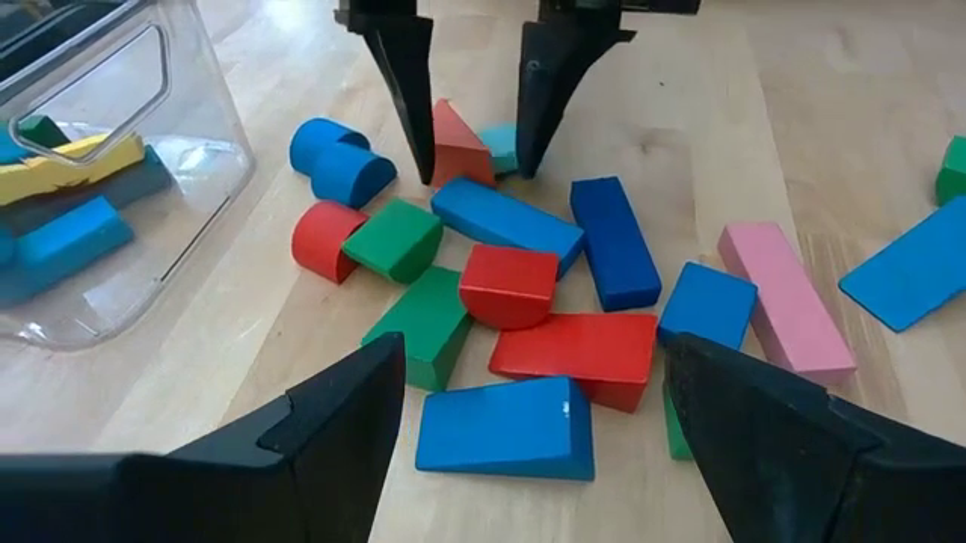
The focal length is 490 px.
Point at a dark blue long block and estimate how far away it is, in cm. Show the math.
Location: (507, 429)
Edge pixels: (423, 419), (590, 430)
Span in the image = √((590 - 423)² + (430 - 419)²) = 167 px
True span ≈ 6.1 cm
Depth = focal length × true span / span in the image = 490 × 6.1 / 167 = 17.9 cm
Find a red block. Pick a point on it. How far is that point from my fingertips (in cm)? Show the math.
Where the fingertips would meet: at (532, 362), depth ≈ 11.0 cm
Red block: at (592, 347), depth ≈ 18.2 cm
Forward = object depth - fingertip depth = 18.2 - 11.0 = 7.2 cm
Right of the fingertips ≈ 2.9 cm
Down from the fingertips ≈ 0.7 cm
Straight-line distance = √(forward² + right² + down²) = √(7.2² + 2.9² + 0.7²) = 7.8 cm
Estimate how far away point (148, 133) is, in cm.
21.5
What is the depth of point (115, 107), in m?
0.20
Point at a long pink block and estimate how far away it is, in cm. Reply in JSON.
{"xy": [800, 337], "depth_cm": 18.5}
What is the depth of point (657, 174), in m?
0.27
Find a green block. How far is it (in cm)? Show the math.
Location: (394, 243)
Edge pixels: (365, 223), (433, 257)
Span in the image = √((433 - 365)² + (257 - 223)²) = 76 px
True span ≈ 3.5 cm
Depth = focal length × true span / span in the image = 490 × 3.5 / 76 = 22.6 cm
